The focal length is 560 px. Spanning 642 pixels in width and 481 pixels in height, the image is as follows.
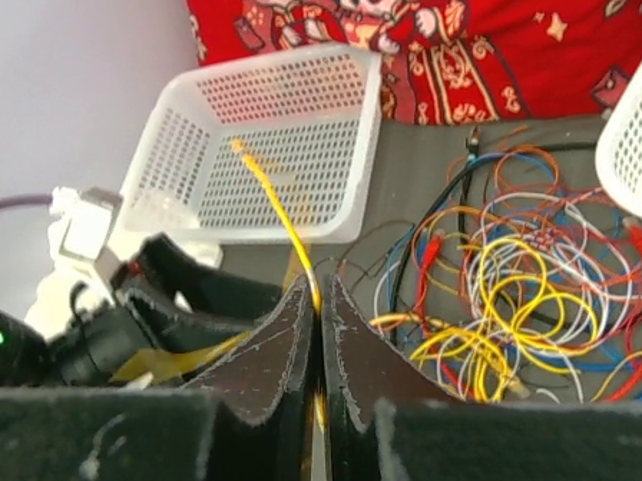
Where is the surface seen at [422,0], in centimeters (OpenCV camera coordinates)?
(10.4, -24.8, 56.3)

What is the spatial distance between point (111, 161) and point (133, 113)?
0.080 meters

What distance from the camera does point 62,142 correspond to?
787 mm

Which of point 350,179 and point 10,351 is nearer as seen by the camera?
point 10,351

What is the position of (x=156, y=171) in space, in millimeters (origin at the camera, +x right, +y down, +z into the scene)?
(-229, -98, 785)

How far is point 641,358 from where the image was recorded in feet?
1.578

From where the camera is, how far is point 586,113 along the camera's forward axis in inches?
23.43

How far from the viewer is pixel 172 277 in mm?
457

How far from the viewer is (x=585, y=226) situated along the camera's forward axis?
21.48 inches

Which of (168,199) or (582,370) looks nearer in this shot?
(582,370)

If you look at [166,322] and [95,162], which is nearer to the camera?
[166,322]

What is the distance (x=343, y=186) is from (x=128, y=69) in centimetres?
38.3

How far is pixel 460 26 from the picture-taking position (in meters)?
0.549

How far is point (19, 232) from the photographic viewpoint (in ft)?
2.577

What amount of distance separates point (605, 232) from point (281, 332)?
0.520m

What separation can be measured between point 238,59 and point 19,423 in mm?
776

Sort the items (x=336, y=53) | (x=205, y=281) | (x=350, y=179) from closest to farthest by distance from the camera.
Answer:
(x=205, y=281), (x=350, y=179), (x=336, y=53)

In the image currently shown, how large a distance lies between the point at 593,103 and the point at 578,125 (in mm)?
28

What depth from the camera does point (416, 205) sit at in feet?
2.153

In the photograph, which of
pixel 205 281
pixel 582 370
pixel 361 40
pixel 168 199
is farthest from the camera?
pixel 168 199

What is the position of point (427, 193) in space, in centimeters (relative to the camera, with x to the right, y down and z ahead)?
(12.5, -5.5, 65.6)

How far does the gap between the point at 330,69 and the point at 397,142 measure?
0.127 metres

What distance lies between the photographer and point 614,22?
533 mm
